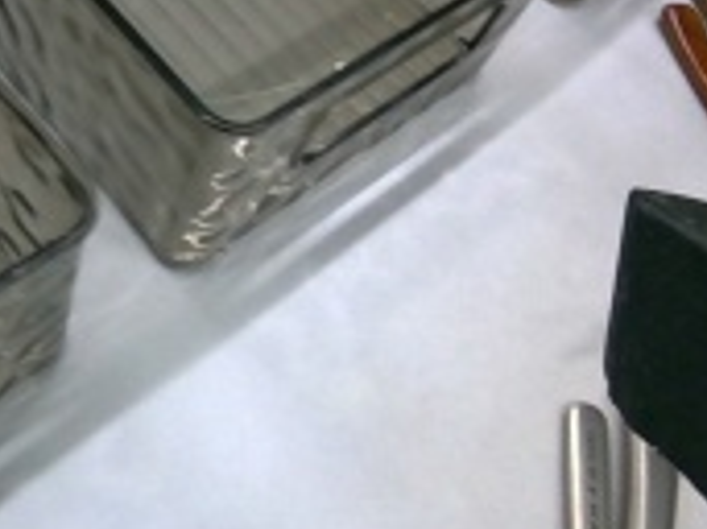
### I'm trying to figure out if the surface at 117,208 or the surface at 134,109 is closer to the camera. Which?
That's the surface at 134,109.

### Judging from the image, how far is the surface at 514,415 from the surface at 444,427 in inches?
Somewhere around 0.9 inches.

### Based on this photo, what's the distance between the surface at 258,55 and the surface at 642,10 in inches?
Around 6.7 inches.

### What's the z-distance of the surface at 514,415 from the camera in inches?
Looks like 11.0 inches.

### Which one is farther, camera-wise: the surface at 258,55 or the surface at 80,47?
The surface at 258,55, it's more distant.

